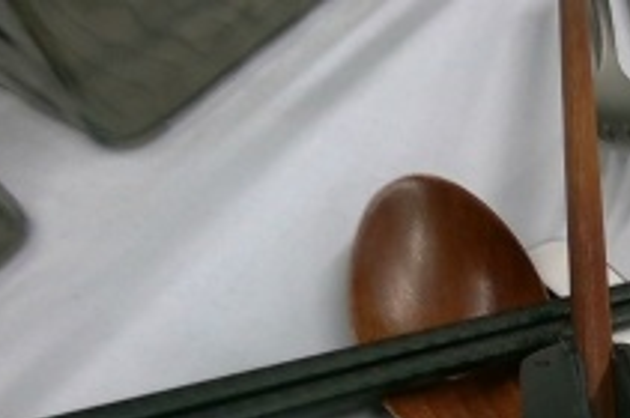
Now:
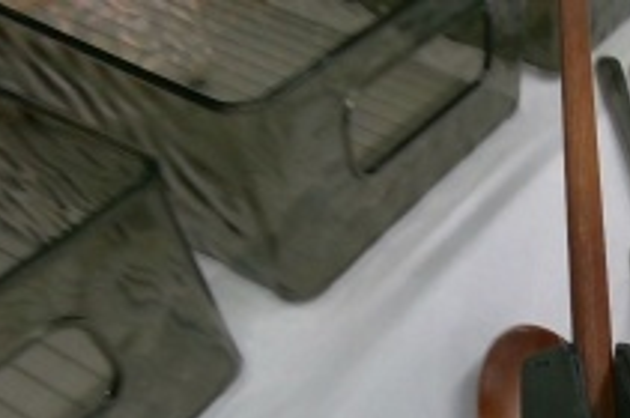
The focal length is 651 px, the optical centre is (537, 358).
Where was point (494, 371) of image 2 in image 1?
[374, 238]
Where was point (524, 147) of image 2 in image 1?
out of view
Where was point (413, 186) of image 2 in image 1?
out of view
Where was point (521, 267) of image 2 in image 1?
[430, 108]
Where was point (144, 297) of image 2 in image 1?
out of view
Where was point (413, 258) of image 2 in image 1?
[285, 94]
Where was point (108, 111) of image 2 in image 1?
out of view
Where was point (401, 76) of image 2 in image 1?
out of view
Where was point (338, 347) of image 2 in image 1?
[173, 209]
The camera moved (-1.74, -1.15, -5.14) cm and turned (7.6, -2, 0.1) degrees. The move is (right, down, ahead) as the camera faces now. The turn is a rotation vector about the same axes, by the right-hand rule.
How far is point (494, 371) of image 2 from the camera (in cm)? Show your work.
Match in image 1: (374, 238)
Lens distortion: small
Without the rotation = (374, 238) rotated by (-7.6, 2, -0.1) degrees = (400, 327)
Disparity in x = 400 - 494 = -94 px
Pixels from centre = 400 - 537 = -137 px
Depth = (focal length × move right - pixels from centre × move ahead) / disparity = (651 × (-1.74) - (-137) × (-5.14)) / (-94) = (-1132.74 - 704.18) / (-94) = -1836.92 / (-94) = 19.5 cm
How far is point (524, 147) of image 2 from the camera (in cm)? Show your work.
Match in image 1: out of view, so can't triangulate
Depth by eye ≈ 28.5 cm
